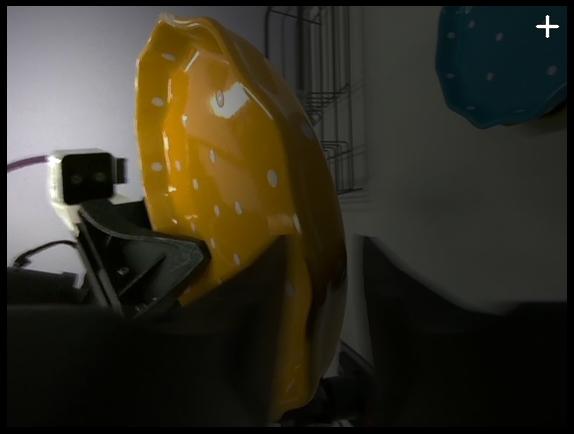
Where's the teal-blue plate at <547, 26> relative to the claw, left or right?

Relative to my fingers, the teal-blue plate at <547, 26> is on my right.

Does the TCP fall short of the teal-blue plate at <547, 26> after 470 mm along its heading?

Nope

